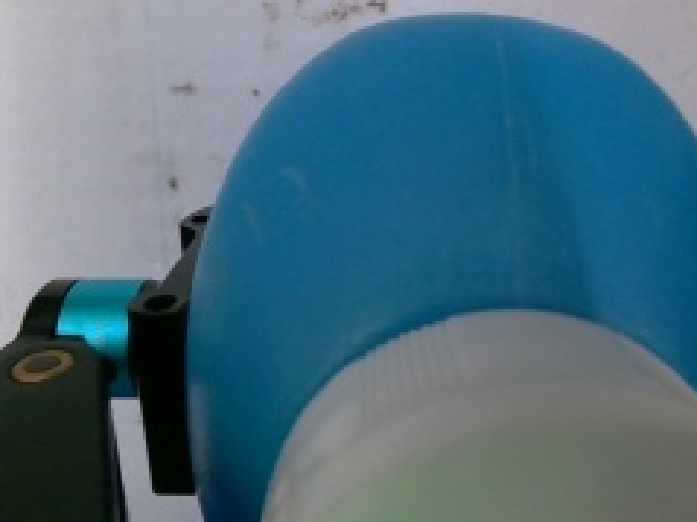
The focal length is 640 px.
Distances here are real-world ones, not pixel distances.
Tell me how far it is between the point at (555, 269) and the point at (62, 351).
0.067 m.

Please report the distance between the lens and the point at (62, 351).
0.089 m.

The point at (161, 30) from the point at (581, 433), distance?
0.188 m.

